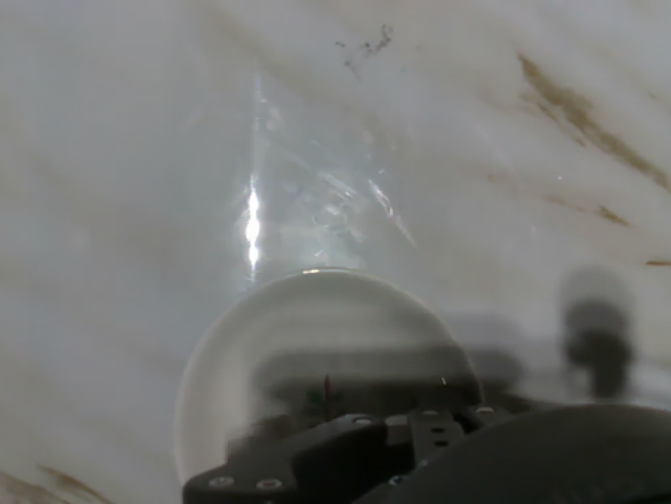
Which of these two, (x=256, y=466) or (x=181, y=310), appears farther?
(x=181, y=310)

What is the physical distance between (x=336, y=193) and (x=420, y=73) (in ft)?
0.18

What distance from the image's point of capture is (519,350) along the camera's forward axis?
0.23m

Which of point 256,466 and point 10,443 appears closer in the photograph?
point 256,466

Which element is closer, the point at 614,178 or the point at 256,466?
the point at 256,466

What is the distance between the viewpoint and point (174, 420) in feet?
0.72

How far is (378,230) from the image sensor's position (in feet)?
0.76

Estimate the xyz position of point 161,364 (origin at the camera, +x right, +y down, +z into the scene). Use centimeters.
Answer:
(-6.1, 4.0, 22.2)

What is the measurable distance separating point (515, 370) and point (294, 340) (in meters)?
0.08

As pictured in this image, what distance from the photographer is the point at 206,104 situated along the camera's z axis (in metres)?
0.23

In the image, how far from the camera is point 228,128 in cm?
23.0

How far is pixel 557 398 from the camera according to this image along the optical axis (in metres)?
0.23

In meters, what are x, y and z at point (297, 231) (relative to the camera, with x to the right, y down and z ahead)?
(-0.014, -0.007, 0.229)

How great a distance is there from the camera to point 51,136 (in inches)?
8.90

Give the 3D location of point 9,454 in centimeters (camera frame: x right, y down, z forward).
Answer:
(-11.2, 7.0, 21.7)

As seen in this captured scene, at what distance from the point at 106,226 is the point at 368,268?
0.311ft

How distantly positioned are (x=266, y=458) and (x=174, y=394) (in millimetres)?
113

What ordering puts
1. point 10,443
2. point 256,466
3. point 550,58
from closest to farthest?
point 256,466 < point 10,443 < point 550,58

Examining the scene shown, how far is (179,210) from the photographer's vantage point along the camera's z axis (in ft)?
0.74

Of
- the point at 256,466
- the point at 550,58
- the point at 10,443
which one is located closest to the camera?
the point at 256,466

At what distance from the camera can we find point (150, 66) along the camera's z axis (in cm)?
23.0

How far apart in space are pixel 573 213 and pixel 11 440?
8.47 inches

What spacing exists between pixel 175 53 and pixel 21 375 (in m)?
0.13
